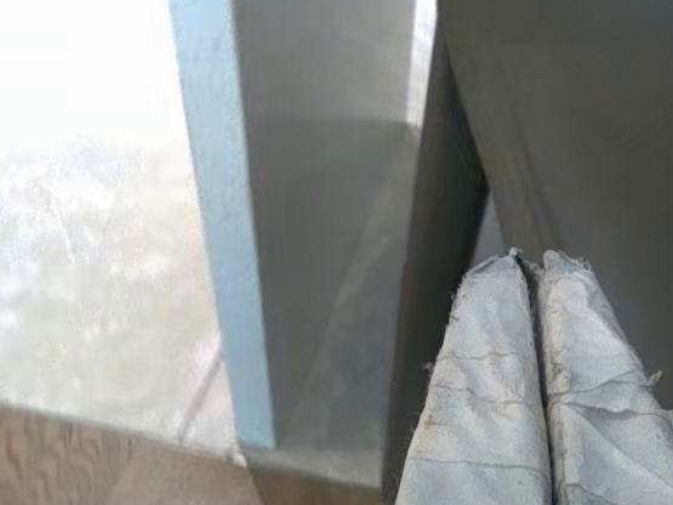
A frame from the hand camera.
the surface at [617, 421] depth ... 9.3 cm
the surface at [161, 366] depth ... 92.4 cm
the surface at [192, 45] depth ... 50.9 cm
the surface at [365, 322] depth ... 97.4 cm
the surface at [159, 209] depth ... 110.4 cm
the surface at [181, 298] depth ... 99.7 cm
